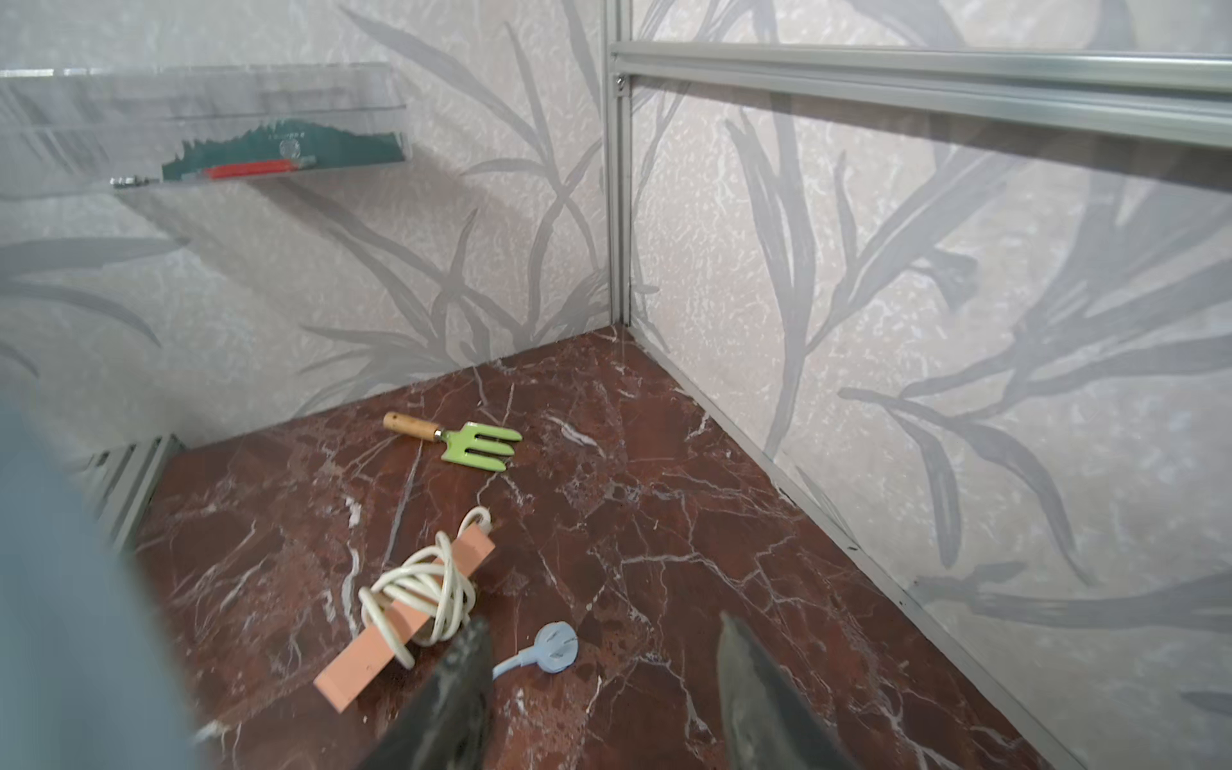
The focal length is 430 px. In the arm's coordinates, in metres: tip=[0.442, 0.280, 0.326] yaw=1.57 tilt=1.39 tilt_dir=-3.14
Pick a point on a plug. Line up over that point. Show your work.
Plug: pixel (556, 646)
Going straight down, the gripper lands: below the image
Offset right in the image ≈ -0.052 m
Offset up in the image ≈ 0.138 m
Image right, in the arm's axes = (cos(yaw), sin(yaw)) = (cos(1.57), sin(1.57)) = (0.001, 1.000)
Image up, in the arm's axes = (-sin(yaw), cos(yaw)) = (-1.000, 0.001)
Move = offset right × image right + offset up × image up = -0.052 × (0.001, 1.000) + 0.138 × (-1.000, 0.001) = (-0.138, -0.052) m
New position = tip + move = (0.442, 0.280) + (-0.138, -0.052) = (0.304, 0.228) m
Distance to move = √((-0.138)² + (-0.052)²) = 0.147 m
Lined up before the move (within 0.02 m)? 0.147 ≥ 0.02, so no
